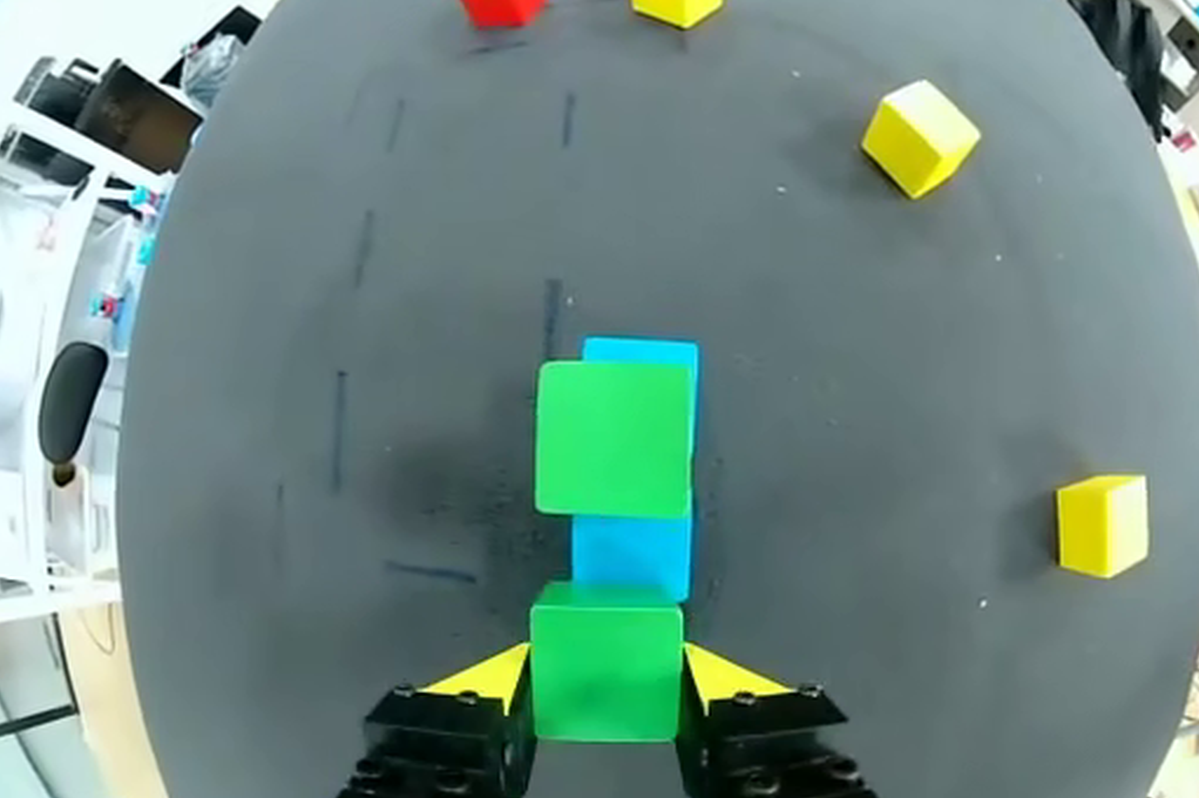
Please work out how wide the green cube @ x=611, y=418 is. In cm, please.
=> 2.9
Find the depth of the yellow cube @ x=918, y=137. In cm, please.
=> 11.3
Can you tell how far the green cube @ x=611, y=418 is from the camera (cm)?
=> 9.3
